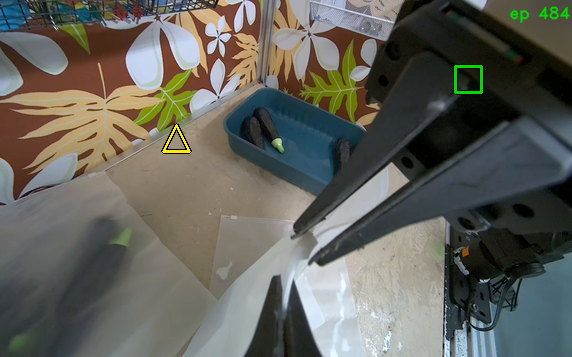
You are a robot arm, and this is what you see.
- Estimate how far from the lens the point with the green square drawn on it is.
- 6.8 cm.
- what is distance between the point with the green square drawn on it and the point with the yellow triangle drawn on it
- 55.5 cm.
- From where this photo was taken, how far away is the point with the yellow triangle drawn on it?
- 50.7 cm.
